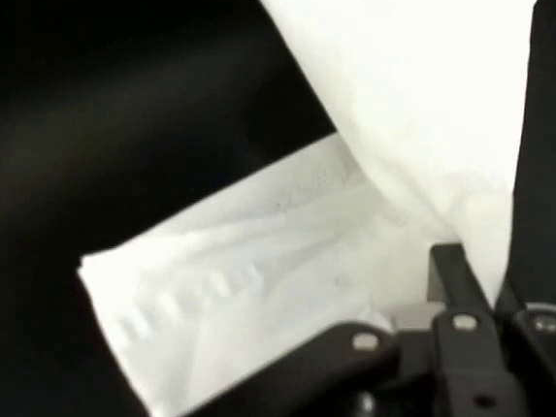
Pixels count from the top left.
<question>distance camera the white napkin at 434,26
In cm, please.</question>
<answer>17.4 centimeters</answer>
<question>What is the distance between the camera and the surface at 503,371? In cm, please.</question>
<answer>10.5 centimeters</answer>
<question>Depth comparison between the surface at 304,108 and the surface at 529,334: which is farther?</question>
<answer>the surface at 304,108</answer>
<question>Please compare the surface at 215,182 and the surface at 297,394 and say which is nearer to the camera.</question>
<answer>the surface at 297,394</answer>
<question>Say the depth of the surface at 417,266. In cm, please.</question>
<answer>17.3 centimeters</answer>
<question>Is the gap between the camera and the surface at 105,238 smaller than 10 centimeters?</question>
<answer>no</answer>
